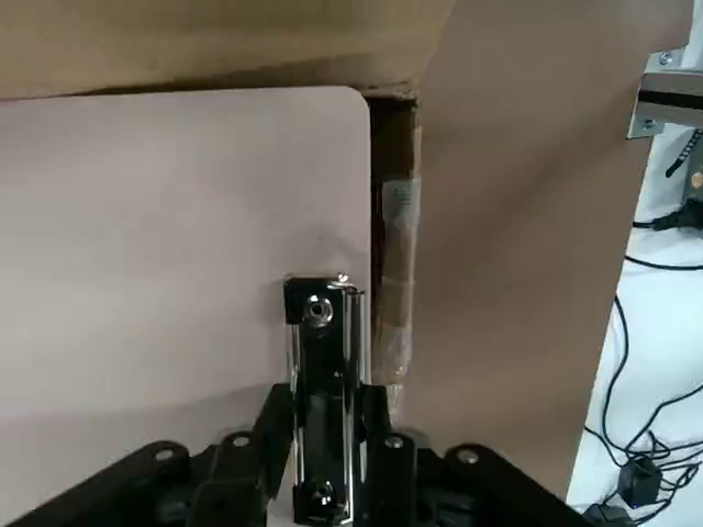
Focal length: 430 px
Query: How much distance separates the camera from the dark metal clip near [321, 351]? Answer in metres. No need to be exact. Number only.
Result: 0.14
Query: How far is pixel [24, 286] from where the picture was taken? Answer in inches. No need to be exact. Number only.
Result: 6
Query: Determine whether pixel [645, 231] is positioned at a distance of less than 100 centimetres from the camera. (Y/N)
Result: Y
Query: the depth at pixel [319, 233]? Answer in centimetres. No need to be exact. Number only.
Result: 15
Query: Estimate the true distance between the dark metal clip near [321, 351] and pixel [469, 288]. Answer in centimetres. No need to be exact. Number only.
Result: 36
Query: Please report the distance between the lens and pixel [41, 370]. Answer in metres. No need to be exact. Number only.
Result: 0.17
